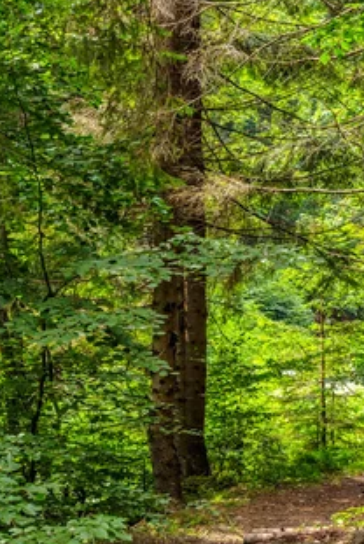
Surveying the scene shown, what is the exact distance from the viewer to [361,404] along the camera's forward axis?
15067 mm

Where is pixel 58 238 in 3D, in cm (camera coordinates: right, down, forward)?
(-92, -25, 647)

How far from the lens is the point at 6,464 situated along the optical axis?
4.16 meters

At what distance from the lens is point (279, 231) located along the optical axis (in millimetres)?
11374

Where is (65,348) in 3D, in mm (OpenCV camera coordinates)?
(-833, 555, 6147)

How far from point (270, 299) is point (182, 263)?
59.1 ft

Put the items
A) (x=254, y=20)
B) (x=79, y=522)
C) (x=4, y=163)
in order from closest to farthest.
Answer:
1. (x=79, y=522)
2. (x=4, y=163)
3. (x=254, y=20)

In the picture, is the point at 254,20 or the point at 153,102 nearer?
the point at 153,102

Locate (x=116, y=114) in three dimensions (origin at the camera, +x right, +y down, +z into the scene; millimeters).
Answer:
(-592, -1432, 7836)

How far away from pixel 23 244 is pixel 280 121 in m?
6.07

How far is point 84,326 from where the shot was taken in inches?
211

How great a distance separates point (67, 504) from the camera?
5.82 meters

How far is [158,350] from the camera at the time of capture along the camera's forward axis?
10255mm

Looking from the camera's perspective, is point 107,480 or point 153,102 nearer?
point 107,480

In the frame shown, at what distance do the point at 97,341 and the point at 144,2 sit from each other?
2.29m

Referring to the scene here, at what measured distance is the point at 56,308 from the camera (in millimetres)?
5418

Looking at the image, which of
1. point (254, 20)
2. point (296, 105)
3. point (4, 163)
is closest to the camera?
point (4, 163)

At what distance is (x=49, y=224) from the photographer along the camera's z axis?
20.0ft

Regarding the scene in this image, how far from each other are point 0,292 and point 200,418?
714cm

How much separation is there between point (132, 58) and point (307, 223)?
6.81 m

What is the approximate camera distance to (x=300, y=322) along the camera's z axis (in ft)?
71.5

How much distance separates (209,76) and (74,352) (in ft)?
16.9

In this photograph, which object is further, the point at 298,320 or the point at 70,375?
the point at 298,320
